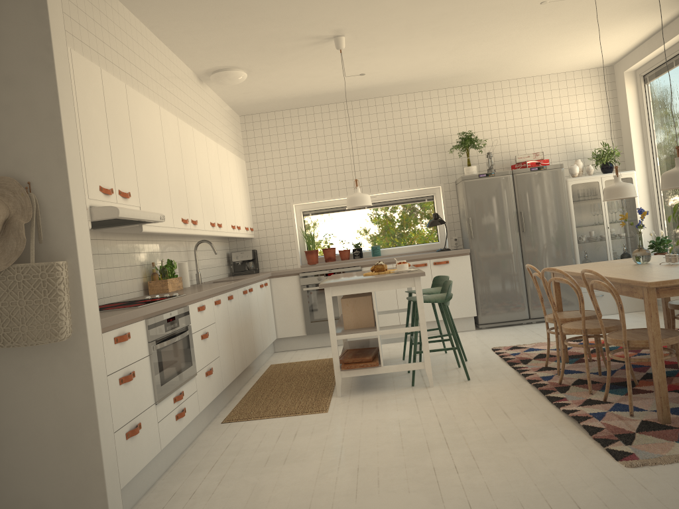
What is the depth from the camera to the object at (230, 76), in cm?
561.5
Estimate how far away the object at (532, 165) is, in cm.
685.6
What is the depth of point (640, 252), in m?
3.974
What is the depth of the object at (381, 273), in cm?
486.7
